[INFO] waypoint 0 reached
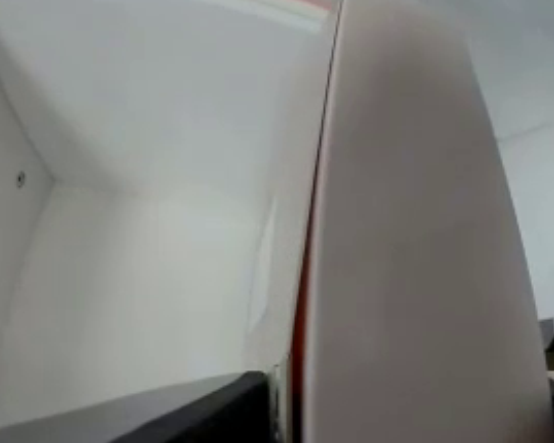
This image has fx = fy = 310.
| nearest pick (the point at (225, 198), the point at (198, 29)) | point at (198, 29) |
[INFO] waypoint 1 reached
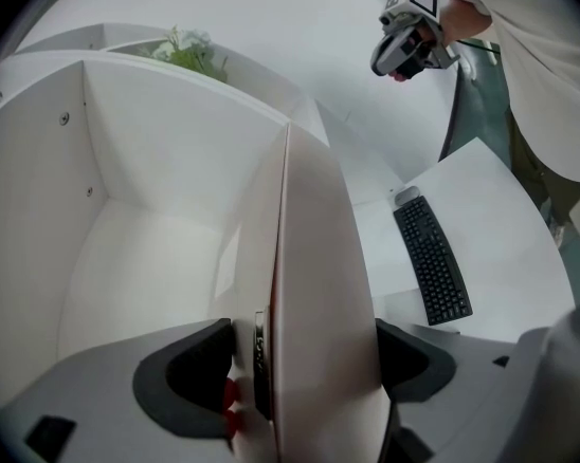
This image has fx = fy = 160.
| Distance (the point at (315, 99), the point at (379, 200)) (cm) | 48.2 |
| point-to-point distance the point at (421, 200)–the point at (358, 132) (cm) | 43.1 |
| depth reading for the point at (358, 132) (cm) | 66.0 |
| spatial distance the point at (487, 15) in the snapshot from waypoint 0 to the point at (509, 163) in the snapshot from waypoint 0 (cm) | 32.4 |
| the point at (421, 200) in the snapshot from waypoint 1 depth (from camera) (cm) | 48.1 |
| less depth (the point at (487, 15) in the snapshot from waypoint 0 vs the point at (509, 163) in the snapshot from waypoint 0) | point at (487, 15) in the snapshot from waypoint 0 |
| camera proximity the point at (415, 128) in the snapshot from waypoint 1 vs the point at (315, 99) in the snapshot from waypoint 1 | point at (315, 99) in the snapshot from waypoint 1 |
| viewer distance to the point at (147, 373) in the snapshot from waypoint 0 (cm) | 28.4 |
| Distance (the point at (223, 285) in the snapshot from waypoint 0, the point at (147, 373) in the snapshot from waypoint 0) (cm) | 11.1 |
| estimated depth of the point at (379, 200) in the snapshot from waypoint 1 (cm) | 63.2 |
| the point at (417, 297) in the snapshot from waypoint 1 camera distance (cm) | 40.2 |
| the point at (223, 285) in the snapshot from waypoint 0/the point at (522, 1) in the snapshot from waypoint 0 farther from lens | point at (522, 1) in the snapshot from waypoint 0 |
